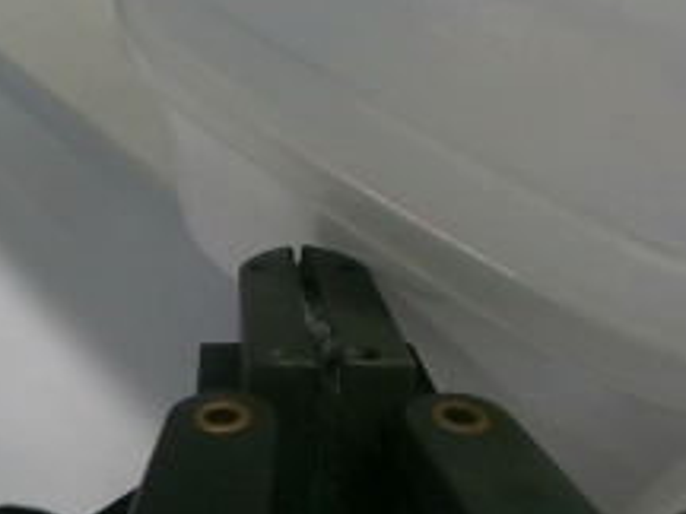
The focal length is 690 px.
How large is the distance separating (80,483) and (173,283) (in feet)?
0.175

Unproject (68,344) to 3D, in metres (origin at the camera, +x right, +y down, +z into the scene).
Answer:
(-0.067, 0.021, 0.160)

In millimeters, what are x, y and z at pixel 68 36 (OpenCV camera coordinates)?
(-86, -69, 207)

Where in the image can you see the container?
(551, 125)

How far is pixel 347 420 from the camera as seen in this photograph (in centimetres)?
7.9

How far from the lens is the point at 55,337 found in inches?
6.34

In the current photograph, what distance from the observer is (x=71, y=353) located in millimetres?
158

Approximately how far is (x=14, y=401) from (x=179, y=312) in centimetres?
4.4

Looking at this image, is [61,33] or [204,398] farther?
[61,33]

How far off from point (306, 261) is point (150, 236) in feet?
0.267

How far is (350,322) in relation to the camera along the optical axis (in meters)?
0.087

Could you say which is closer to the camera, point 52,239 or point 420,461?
point 420,461

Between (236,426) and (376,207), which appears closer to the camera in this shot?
(236,426)

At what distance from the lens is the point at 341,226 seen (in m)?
0.107

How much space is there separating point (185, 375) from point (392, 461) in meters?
0.089

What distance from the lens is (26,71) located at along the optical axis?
0.197 metres

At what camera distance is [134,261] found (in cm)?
17.5

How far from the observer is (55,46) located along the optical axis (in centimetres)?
20.4
